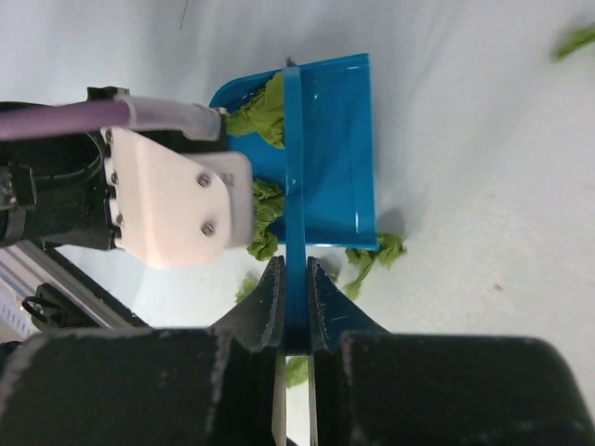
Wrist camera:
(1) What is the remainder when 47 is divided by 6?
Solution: The remainder is 5, because 6 times 7 is 42.
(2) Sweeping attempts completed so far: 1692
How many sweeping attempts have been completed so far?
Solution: So far, 1692 sweeping attempts have been completed.
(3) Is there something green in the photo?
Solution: Yes, there is.
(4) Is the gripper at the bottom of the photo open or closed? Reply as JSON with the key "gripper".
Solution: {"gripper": "closed"}
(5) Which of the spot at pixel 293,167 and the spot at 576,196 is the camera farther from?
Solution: The spot at 576,196
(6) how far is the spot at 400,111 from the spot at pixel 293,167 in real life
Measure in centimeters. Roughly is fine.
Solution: Around 15 centimeters
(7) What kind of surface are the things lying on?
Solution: A pale, smooth tabletop
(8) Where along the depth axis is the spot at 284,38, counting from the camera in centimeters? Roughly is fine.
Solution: Around 28 centimeters
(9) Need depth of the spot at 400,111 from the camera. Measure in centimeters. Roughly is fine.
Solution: Around 26 centimeters
